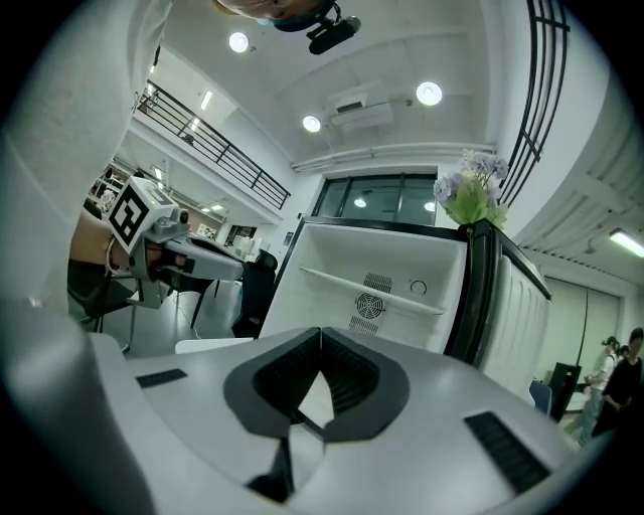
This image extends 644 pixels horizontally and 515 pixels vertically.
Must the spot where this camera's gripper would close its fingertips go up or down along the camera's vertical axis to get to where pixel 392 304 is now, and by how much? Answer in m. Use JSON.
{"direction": "down", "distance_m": 0.097}

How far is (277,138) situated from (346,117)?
2.50m

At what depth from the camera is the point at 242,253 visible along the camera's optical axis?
5054 millimetres

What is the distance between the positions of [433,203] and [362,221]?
3899 mm

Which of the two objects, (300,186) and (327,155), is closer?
(327,155)

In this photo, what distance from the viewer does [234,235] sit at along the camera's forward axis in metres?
6.02

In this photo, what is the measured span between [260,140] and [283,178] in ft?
4.98

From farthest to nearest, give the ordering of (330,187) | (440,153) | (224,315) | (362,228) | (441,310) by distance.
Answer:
(330,187)
(440,153)
(224,315)
(362,228)
(441,310)

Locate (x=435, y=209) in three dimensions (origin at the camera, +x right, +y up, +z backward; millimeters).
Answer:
(2546, 992, -2872)

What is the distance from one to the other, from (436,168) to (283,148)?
15.863 feet

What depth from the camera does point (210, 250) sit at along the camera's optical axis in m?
0.20

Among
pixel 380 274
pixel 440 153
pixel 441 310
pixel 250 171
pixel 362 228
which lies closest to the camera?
pixel 441 310

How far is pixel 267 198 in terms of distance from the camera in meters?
4.71

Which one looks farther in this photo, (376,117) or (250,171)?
(250,171)

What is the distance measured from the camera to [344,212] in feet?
14.03

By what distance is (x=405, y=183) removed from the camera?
359.9 centimetres

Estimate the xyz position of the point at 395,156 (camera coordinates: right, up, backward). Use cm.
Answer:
(206.2, 271.7, -354.8)

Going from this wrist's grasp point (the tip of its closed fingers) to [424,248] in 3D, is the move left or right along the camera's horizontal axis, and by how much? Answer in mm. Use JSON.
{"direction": "right", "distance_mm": 210}

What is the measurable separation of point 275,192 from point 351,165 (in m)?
2.68

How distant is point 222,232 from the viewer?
19.578 feet

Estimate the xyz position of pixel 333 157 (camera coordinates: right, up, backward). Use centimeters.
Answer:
(36.5, 301.9, -426.6)

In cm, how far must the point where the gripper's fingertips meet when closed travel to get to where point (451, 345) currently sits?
21.7

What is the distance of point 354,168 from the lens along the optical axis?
4191mm

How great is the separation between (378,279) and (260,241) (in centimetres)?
503.5

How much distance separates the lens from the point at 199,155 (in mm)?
2782

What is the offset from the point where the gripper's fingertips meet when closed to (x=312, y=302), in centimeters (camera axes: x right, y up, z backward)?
(-2.6, -11.4, -39.9)

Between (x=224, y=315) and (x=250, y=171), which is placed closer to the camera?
(x=224, y=315)
